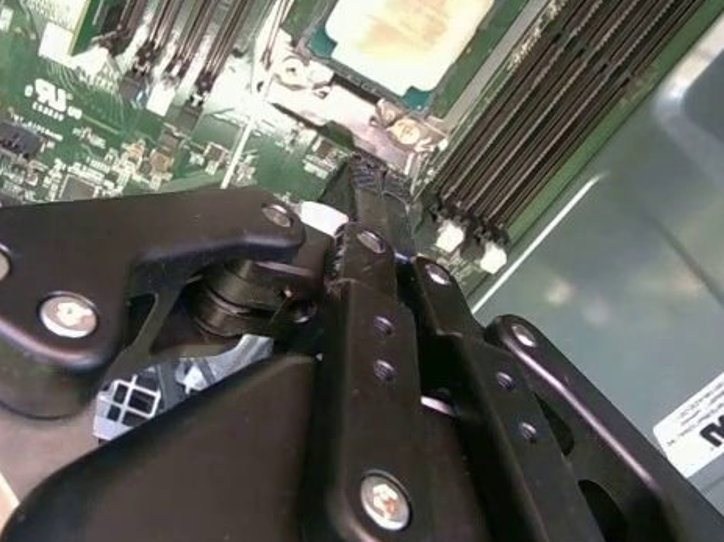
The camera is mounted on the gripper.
Question: Depth of the cpu at pixel (416, 3) from the viewer?
A: 8.8 cm
B: 19.0 cm
Answer: B

Question: Camera distance of point (129, 139)?
A: 10.9 cm
B: 22.0 cm
C: 89.6 cm
D: 44.4 cm
Answer: B

Question: If you measured straight from the cpu at pixel (416, 3) to point (129, 139) with a ruler, what would you get?
A: 11.3 cm
B: 5.2 cm
Answer: A

Question: does point (263, 335) sit further than 26 cm away from the lens
A: Yes
B: No
Answer: B

Question: Say whether point (616, 522) is located less than 20 cm from the camera that shot this.
A: Yes
B: No
Answer: A

Question: Could you estimate how far point (397, 503) is from the camera?
A: 6.5 cm
B: 16.9 cm
C: 10.5 cm
D: 27.2 cm
Answer: A

Question: Figure out whether point (479, 119) or point (197, 324) is nearer the camera.
A: point (197, 324)
B: point (479, 119)
Answer: A

Question: Depth to point (218, 110), please.
A: 21.5 cm
B: 4.9 cm
C: 45.0 cm
D: 10.3 cm
Answer: A

